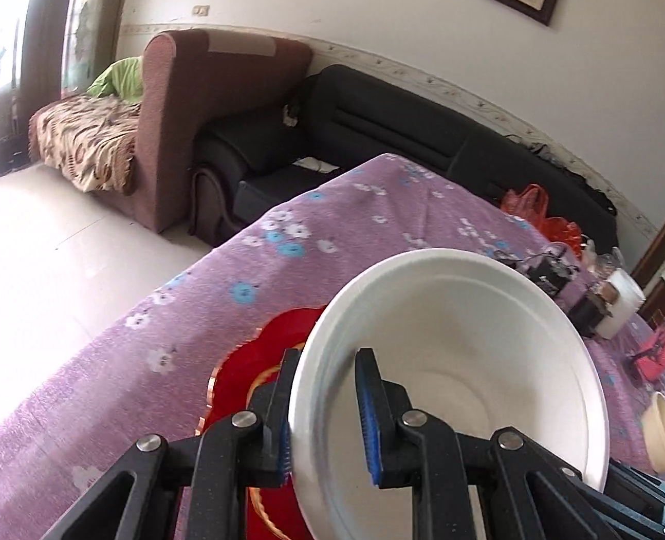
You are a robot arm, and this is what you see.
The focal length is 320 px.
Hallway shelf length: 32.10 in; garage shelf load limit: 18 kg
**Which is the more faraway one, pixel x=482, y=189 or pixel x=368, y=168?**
pixel x=482, y=189

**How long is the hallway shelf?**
The hallway shelf is 32.10 in long.

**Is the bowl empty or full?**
Empty

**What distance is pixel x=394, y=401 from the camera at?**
3.5 inches

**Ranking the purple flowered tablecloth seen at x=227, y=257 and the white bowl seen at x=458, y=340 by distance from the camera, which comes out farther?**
the purple flowered tablecloth

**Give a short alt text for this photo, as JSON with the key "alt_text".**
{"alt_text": "A gripper at a white bowl above a table with a purple flowered cloth, in a living room"}

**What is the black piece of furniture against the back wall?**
A sofa

